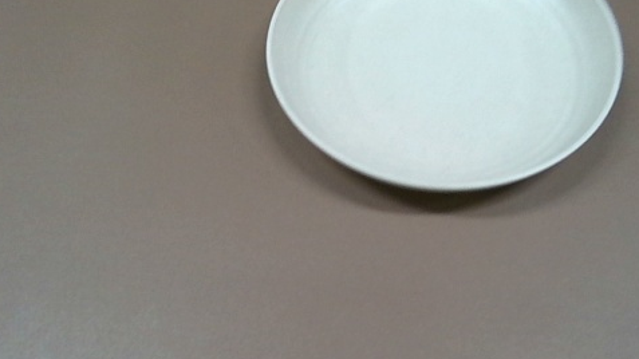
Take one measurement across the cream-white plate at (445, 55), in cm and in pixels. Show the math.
Actual span ≈ 19.7 cm
Edges: (267, 55), (622, 55)
Apparent span = 622 - 267 = 355 px
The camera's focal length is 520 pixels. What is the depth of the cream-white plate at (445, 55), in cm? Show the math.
Depth = focal length * actual span / apparent span = 520 * 19.7 / 355 = 28.9 cm
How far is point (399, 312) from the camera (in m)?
0.254
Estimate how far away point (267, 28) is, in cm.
33.5
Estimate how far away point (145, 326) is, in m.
0.256
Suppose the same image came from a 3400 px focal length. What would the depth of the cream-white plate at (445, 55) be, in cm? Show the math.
Depth = focal length * actual span / apparent span = 3400 * 19.7 / 355 = 188.7 cm
